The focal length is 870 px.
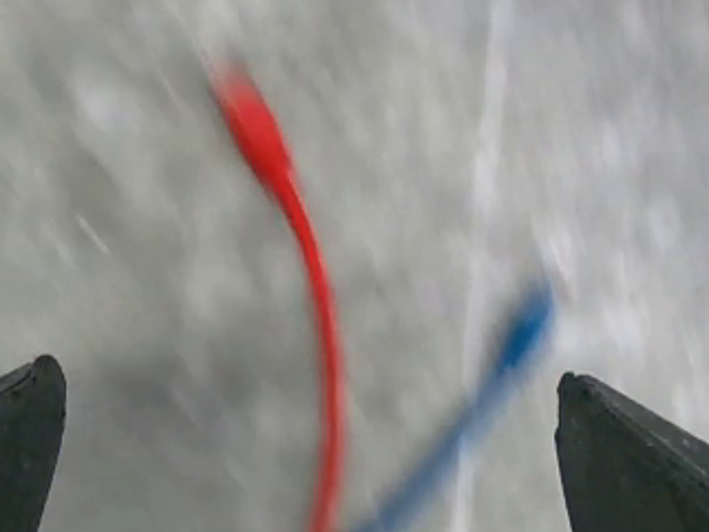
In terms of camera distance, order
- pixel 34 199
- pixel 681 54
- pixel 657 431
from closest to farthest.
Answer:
pixel 657 431 < pixel 34 199 < pixel 681 54

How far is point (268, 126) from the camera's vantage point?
0.923ft

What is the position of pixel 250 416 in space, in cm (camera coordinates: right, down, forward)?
(-3.3, 4.8, 27.3)

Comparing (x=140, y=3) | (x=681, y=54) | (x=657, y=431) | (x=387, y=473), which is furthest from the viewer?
(x=681, y=54)

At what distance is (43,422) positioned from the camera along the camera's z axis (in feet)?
0.456

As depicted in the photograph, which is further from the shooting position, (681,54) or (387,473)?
(681,54)

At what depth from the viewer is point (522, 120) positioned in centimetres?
33.6

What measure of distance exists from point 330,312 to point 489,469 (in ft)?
0.283

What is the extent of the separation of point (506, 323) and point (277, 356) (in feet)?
0.309

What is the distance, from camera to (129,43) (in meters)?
0.264

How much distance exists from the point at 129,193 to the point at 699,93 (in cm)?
26.0

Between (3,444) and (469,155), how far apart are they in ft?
0.754

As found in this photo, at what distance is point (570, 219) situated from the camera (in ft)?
1.128

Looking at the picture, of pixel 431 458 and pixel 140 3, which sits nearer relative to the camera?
pixel 140 3

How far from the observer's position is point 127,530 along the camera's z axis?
252 mm

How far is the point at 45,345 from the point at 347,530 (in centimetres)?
11.6

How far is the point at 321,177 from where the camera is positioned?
0.292 meters

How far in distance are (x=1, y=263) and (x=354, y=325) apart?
0.114 meters

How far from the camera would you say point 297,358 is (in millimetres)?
282

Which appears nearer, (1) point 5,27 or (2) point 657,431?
(2) point 657,431

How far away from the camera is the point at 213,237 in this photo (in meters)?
0.272

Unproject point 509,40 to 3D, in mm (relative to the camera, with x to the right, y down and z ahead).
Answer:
(59, -87, 336)

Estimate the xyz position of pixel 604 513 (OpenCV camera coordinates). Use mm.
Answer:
(36, 36, 124)
